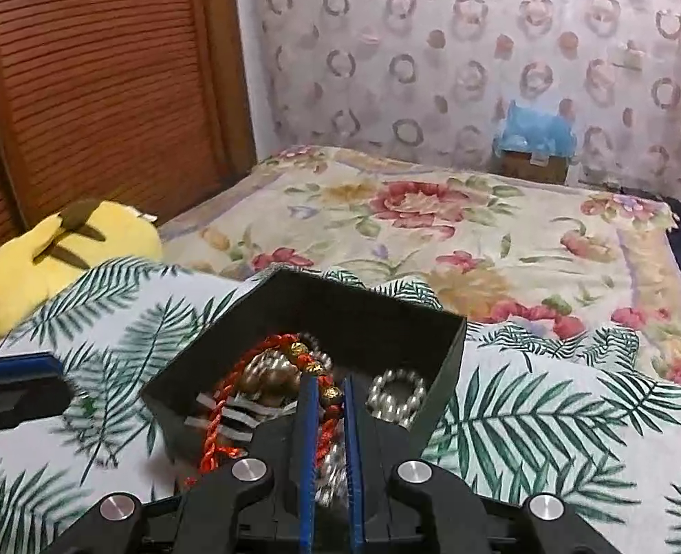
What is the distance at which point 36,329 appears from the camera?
33.4 centimetres

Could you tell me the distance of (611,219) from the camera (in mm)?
1007

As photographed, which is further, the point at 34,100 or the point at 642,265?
the point at 642,265

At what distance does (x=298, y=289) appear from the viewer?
27.6 centimetres

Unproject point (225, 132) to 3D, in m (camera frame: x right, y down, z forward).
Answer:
(-0.383, -0.488, 1.335)

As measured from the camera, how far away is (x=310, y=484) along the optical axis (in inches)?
3.14

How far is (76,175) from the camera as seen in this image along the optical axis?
84.2 centimetres

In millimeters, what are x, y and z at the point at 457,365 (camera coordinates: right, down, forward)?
(65, 49, 225)

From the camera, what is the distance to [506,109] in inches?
70.06

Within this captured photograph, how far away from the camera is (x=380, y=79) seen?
1.92 meters

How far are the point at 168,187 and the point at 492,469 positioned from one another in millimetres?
1167

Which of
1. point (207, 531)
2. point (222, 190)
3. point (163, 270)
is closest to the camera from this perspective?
point (207, 531)

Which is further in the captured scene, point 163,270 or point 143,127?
point 143,127

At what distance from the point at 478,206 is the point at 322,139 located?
1324 millimetres

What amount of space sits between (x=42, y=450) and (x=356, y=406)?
0.25m

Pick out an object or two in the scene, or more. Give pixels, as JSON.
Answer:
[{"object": "red cord bracelet", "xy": [216, 422]}]

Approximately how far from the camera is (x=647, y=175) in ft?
5.14

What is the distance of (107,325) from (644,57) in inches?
82.71
